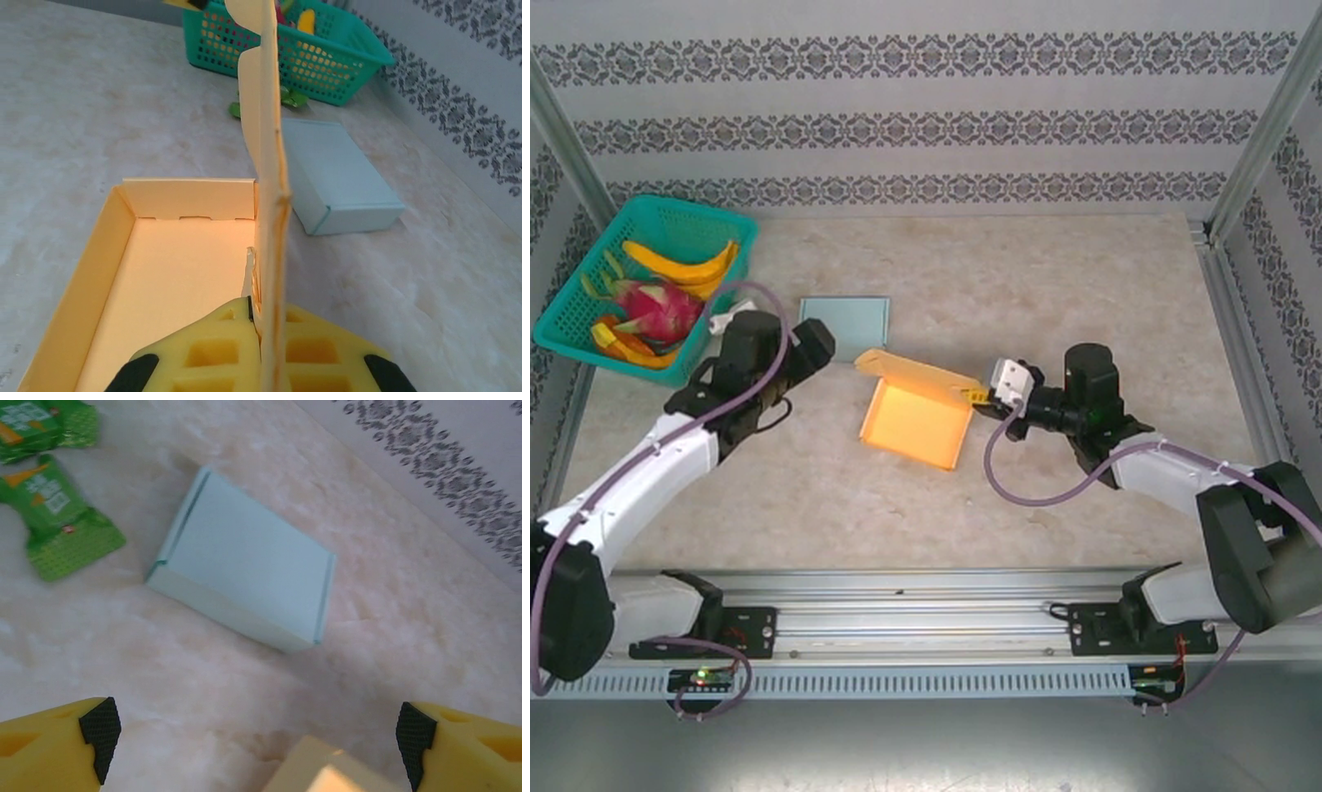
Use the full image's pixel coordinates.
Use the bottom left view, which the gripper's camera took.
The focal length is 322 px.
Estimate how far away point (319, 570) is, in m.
0.308
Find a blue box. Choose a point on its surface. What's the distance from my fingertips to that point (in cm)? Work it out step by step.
Where the fingertips would meet: at (258, 715), depth ≈ 9.4 cm
Blue box: at (246, 559), depth ≈ 26.5 cm
Forward = object depth - fingertip depth = 26.5 - 9.4 = 17.1 cm
Right of the fingertips ≈ -0.9 cm
Down from the fingertips ≈ -6.6 cm
Total distance = sqrt(forward^2 + right^2 + down^2) = sqrt(17.1^2 + (-0.9)^2 + (-6.6)^2) = 18.4 cm
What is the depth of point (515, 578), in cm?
63.3
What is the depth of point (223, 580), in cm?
24.8
